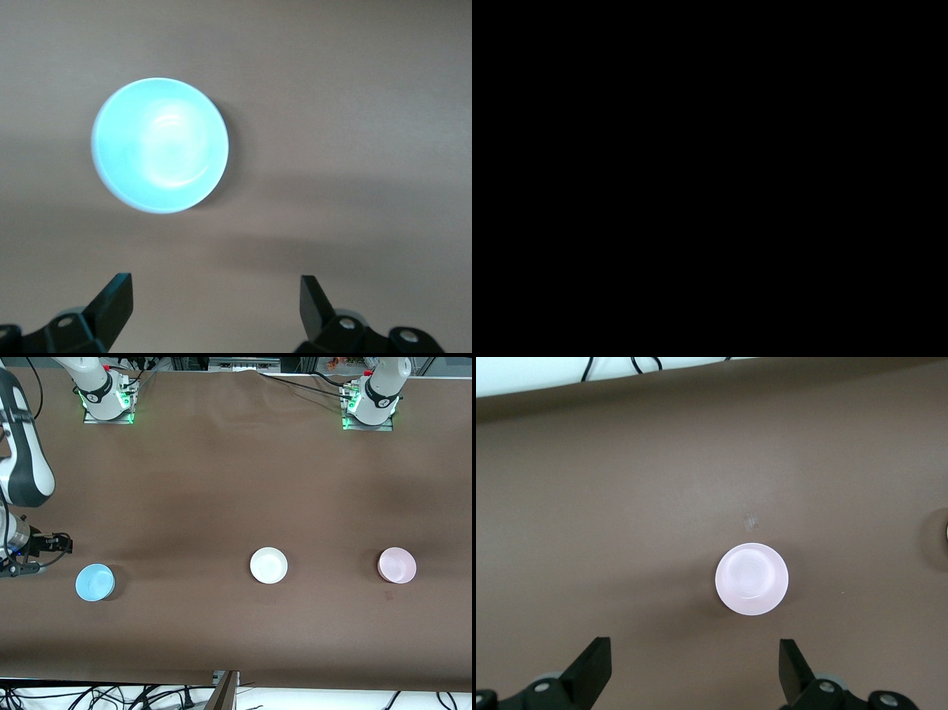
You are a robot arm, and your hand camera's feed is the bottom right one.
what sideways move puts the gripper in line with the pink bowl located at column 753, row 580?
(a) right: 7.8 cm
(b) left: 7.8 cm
(a) right: 7.8 cm
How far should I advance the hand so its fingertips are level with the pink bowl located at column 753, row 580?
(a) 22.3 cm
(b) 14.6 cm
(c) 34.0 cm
(c) 34.0 cm
